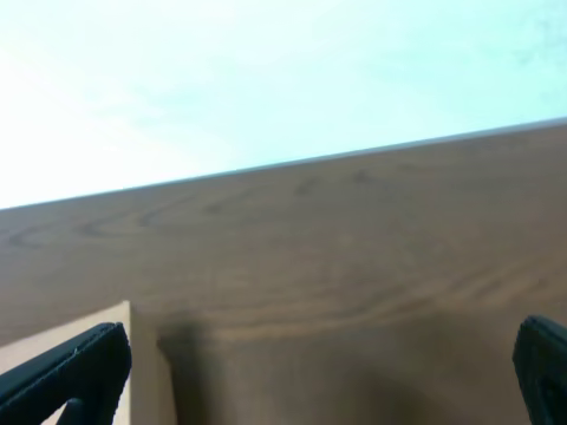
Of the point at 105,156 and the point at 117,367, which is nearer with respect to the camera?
the point at 117,367

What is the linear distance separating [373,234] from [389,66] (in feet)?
0.895

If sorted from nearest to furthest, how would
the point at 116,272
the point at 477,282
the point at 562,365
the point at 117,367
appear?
the point at 562,365
the point at 117,367
the point at 477,282
the point at 116,272

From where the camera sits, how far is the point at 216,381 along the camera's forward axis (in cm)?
35.9

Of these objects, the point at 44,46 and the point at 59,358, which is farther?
the point at 44,46

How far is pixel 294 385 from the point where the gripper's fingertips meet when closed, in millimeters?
275

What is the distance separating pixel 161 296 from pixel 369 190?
317 millimetres

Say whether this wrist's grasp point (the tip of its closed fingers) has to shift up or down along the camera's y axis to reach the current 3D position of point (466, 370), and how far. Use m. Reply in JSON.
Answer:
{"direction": "down", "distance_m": 0.103}

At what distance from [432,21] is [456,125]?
179mm

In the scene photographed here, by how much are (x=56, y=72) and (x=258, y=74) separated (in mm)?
287

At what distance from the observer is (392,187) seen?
1.835 feet

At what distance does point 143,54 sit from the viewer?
1.810ft

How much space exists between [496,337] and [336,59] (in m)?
0.428

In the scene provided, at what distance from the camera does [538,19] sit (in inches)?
21.53

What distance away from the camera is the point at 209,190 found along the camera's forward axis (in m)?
0.632

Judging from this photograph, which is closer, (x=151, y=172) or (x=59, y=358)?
(x=59, y=358)

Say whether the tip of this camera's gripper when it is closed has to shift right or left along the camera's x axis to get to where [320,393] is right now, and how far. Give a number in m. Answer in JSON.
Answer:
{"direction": "right", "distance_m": 0.027}

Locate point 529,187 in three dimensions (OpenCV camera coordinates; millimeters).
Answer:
(340, -35, 505)

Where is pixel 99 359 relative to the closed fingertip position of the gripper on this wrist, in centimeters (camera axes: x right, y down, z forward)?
(-4.7, -0.2, -0.8)

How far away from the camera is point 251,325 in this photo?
0.404m

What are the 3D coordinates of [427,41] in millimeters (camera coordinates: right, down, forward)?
(216, -257, 559)

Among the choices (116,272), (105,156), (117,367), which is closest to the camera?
(117,367)

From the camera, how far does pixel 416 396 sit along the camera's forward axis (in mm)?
313

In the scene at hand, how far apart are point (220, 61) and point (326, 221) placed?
0.278 metres

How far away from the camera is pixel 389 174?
0.587 meters

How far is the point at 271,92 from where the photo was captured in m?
0.589

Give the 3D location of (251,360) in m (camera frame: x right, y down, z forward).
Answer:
(-0.031, 0.142, 0.371)
